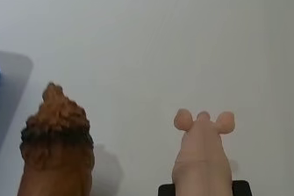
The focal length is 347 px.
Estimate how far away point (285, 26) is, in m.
0.30
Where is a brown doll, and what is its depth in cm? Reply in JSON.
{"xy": [55, 187], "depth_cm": 15.3}
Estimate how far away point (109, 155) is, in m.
0.22
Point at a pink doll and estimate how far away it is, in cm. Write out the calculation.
Location: (202, 161)
Endpoints: (175, 188), (231, 187)
Apparent size = √((231 - 175)² + (188 - 187)²) = 56 px
Actual size ≈ 2.5 cm
Distance = focal length · actual size / apparent size = 347 · 2.5 / 56 = 15.5 cm
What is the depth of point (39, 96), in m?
0.24
